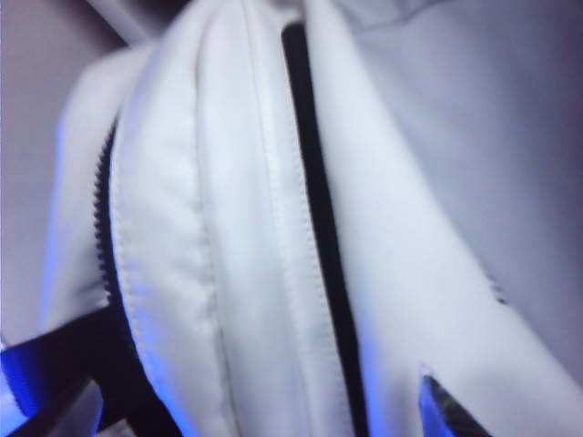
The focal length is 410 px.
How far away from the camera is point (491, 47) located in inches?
9.11

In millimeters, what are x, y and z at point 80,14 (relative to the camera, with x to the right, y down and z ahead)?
(-143, -134, 274)

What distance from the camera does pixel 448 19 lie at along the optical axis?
0.764 feet

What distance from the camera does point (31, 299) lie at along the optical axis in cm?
20.0

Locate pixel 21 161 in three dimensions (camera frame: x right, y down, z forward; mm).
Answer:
(-147, -30, 222)

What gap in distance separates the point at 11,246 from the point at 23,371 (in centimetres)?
10.1

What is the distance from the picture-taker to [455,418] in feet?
0.264

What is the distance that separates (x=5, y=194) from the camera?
0.213 metres

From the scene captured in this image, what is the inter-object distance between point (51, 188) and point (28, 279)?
0.165 feet

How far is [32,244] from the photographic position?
0.209 metres

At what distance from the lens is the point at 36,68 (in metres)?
0.246

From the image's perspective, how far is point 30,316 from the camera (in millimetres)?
197

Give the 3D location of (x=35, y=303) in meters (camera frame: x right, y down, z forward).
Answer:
(-0.126, 0.042, 0.200)

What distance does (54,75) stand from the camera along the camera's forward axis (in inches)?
9.83
